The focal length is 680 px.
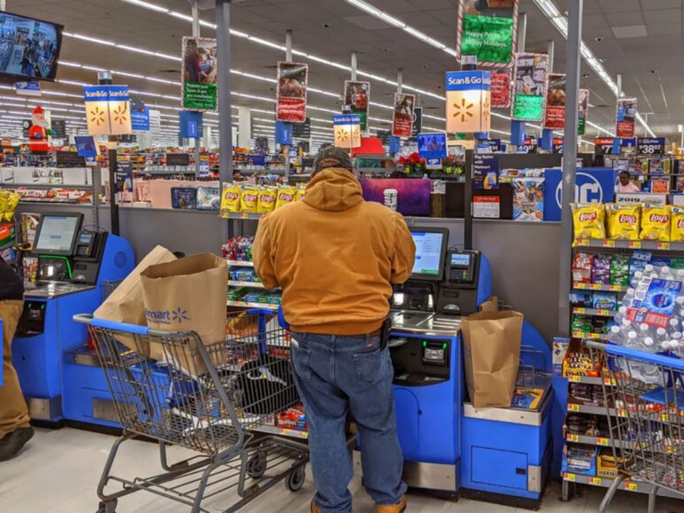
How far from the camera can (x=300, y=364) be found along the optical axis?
3.15 meters

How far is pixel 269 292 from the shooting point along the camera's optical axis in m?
4.63

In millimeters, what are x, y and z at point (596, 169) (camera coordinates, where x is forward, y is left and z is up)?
(4338, -1651, 564)

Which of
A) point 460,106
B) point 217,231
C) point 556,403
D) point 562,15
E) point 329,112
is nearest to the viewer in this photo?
point 556,403

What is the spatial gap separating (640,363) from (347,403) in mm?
1367

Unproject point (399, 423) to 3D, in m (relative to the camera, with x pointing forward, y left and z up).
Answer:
(3.69, -0.31, -0.91)

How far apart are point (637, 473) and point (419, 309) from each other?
68.4 inches

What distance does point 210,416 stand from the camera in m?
3.21

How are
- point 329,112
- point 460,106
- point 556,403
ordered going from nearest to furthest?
point 556,403 → point 460,106 → point 329,112

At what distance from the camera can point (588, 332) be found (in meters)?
3.68

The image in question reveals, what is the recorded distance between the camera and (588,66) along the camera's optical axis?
54.9 ft

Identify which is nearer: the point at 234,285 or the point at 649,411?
the point at 649,411

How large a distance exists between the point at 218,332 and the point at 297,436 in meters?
1.17

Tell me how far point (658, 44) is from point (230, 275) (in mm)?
12828

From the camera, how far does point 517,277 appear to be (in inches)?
170

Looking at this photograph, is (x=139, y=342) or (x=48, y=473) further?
(x=48, y=473)

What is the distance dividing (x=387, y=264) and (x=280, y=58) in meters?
14.3

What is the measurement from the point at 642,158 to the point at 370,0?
6515 millimetres

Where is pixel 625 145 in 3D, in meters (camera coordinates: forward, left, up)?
(16.39, -6.98, 2.73)

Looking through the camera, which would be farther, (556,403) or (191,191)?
(191,191)

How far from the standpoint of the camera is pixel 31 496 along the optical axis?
3.90 metres

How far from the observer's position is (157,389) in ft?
10.7

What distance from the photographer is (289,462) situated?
4238 mm
